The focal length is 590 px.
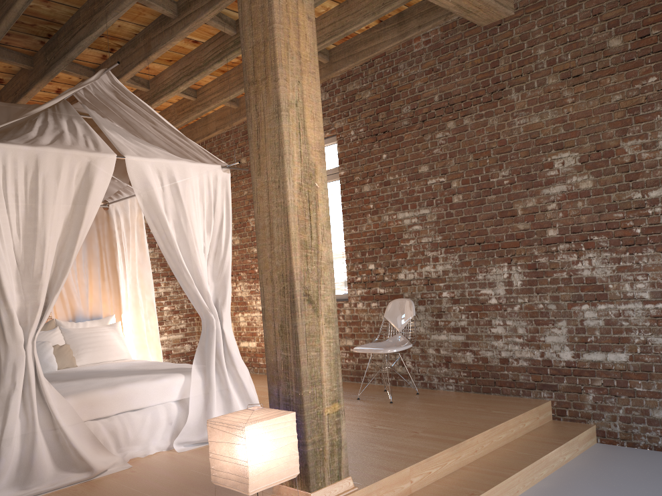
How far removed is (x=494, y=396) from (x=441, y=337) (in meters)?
0.74

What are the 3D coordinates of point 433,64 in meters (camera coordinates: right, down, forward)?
(0.93, -1.67, 5.51)

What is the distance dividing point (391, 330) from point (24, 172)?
11.0ft

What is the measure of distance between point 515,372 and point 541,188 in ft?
5.12

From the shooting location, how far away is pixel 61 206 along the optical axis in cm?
388

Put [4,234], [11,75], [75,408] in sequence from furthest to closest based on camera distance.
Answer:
[11,75], [75,408], [4,234]

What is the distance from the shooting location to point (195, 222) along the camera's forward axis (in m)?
4.51

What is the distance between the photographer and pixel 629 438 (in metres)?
4.24

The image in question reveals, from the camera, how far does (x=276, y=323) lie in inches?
120

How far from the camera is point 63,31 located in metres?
5.34

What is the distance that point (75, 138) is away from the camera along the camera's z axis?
417 centimetres

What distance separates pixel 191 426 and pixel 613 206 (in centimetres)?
352

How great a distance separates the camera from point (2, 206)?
143 inches

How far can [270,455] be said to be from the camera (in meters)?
2.74

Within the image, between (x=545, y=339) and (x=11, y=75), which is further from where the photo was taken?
(x=11, y=75)

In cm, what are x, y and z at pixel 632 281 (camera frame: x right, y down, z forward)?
(222, 25, 425)

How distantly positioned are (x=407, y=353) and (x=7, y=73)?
4.86 metres

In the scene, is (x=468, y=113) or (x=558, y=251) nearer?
(x=558, y=251)

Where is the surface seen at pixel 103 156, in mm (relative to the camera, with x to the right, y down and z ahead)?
(-1520, -603, 4083)

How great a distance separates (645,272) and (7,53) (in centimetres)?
575

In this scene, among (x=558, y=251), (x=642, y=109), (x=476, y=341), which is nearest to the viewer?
(x=642, y=109)

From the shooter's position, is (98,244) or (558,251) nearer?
(558,251)

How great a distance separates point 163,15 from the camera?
17.4 ft
